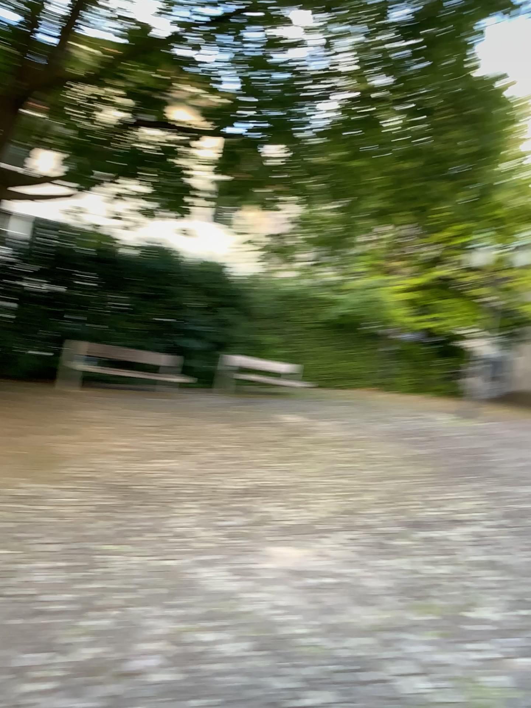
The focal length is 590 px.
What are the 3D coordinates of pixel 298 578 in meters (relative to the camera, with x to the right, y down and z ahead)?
(0.18, 1.25, 3.17)

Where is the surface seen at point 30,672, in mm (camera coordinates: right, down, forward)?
(-817, 1137, 2049)

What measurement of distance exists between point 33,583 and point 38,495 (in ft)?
4.52

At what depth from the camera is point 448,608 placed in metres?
3.03

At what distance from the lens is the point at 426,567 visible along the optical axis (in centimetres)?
357

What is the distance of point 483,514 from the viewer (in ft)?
15.7

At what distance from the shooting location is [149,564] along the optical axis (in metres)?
3.09

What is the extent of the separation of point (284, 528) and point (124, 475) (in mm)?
1458

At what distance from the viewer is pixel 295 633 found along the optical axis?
2.57m

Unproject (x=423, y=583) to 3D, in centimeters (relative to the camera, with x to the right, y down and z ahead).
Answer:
(90, 134, 331)

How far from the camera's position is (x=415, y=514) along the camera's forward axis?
15.0 ft

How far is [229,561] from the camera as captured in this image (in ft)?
10.7

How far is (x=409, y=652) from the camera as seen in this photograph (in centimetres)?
253

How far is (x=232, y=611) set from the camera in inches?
106
